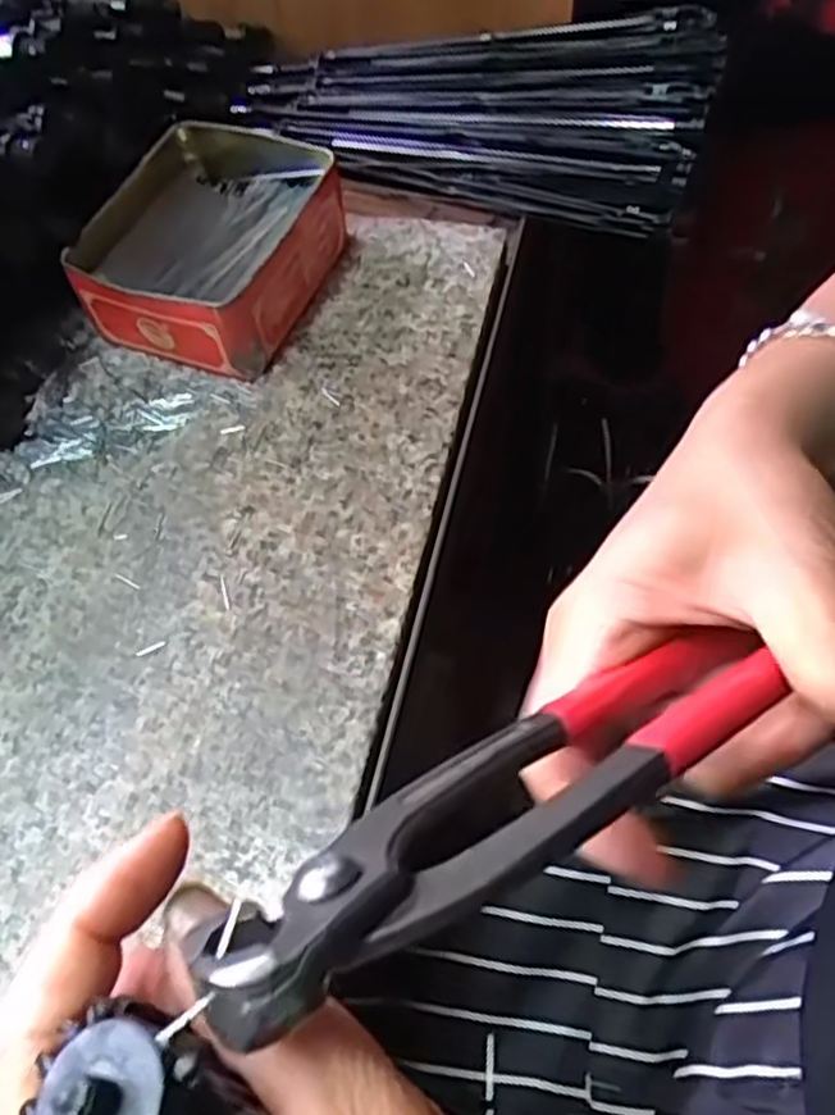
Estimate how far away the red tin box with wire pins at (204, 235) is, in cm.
41.5
